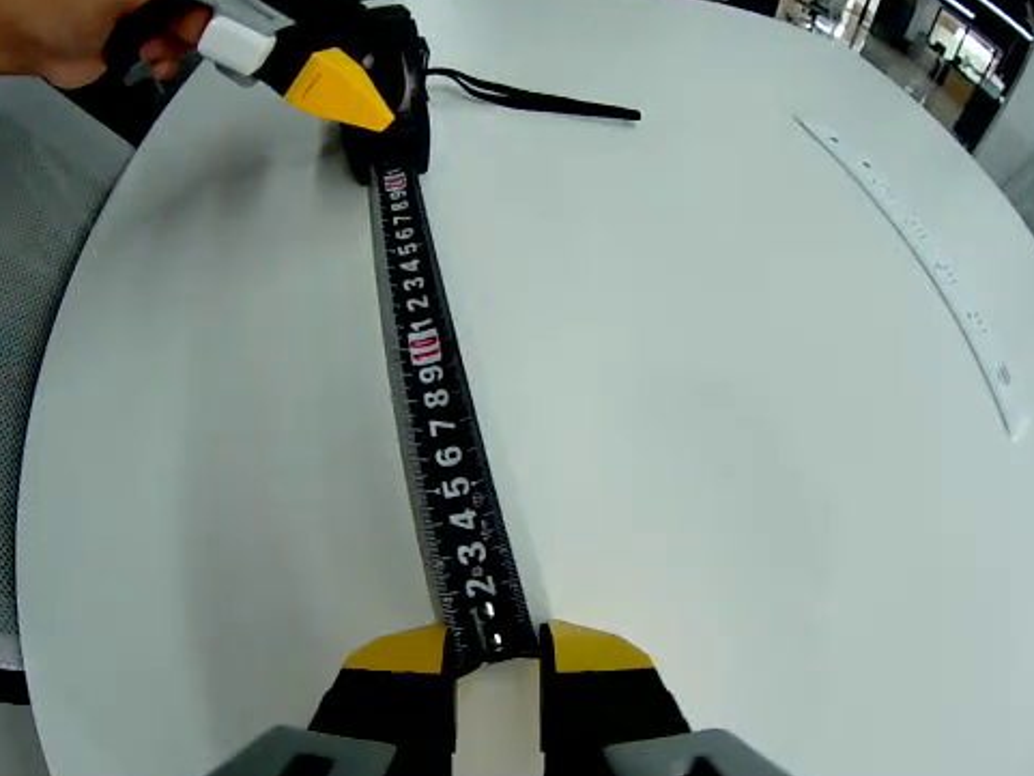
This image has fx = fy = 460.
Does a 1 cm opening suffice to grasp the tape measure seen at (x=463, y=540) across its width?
No.
